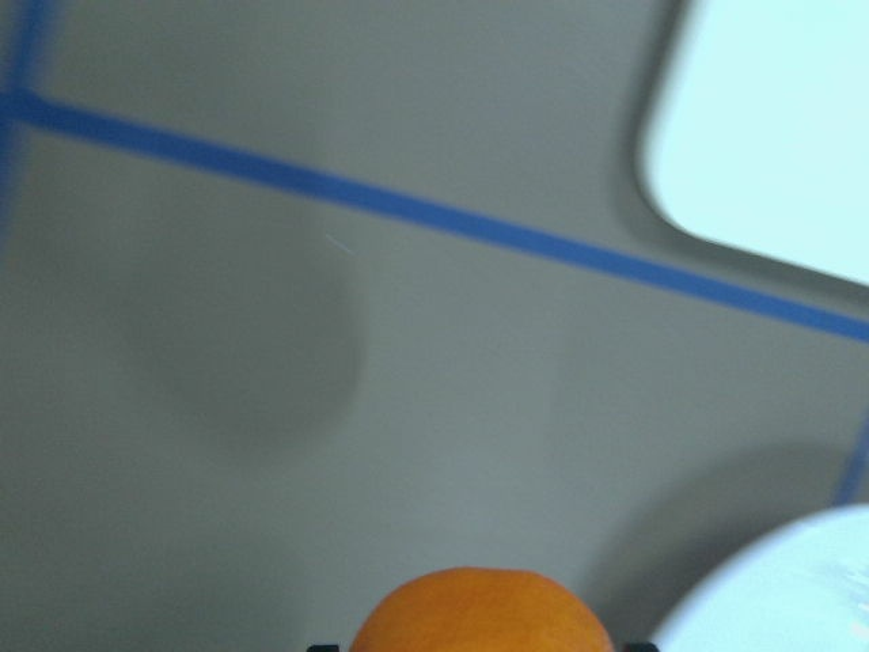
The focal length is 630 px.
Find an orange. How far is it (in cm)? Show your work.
Location: (456, 610)
Endpoints: (375, 609), (588, 609)
Size in the image = 588 - 375 = 213 px
Actual size ~ 5.1 cm
Depth = focal length * actual size / size in the image = 630 * 5.1 / 213 = 15.1 cm
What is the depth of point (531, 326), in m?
0.25
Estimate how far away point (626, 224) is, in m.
0.26
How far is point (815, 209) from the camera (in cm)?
27.6
